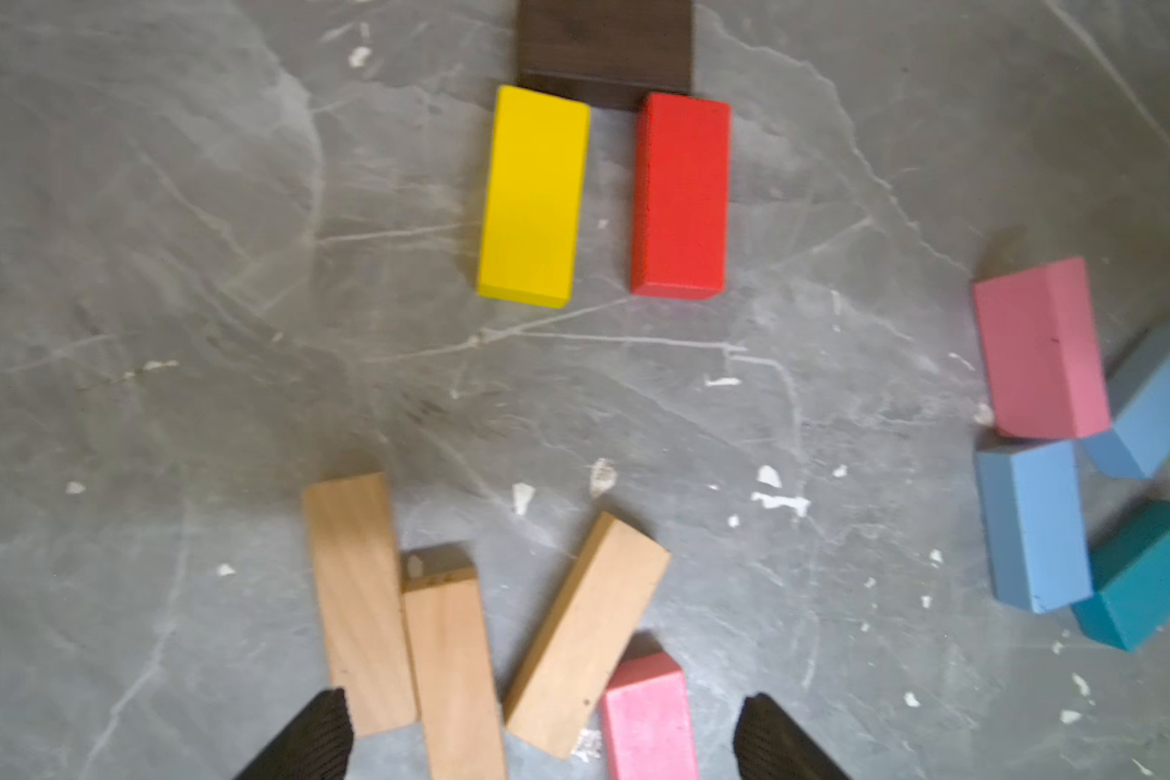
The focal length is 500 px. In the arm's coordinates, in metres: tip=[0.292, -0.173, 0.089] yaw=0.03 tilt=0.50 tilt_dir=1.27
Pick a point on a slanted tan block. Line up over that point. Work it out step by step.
Slanted tan block: at (584, 635)
Where the gripper would land: (494, 588)
Offset right in the picture ≈ 0.029 m
Offset up in the picture ≈ -0.013 m
Picture right, in the arm's axes = (cos(yaw), sin(yaw)) = (cos(0.03), sin(0.03)) = (1.000, 0.030)
Picture up, in the arm's axes = (-sin(yaw), cos(yaw)) = (-0.030, 1.000)
Move = offset right × picture right + offset up × picture up = 0.029 × (1.000, 0.030) + (-0.013) × (-0.030, 1.000) = (0.029, -0.012) m
Target = tip + move = (0.292, -0.173) + (0.029, -0.012) = (0.321, -0.185) m
Length of the move = √(0.029² + (-0.012)²) = 0.031 m
Already lined up (within 0.02 m)? 0.031 ≥ 0.02, so no
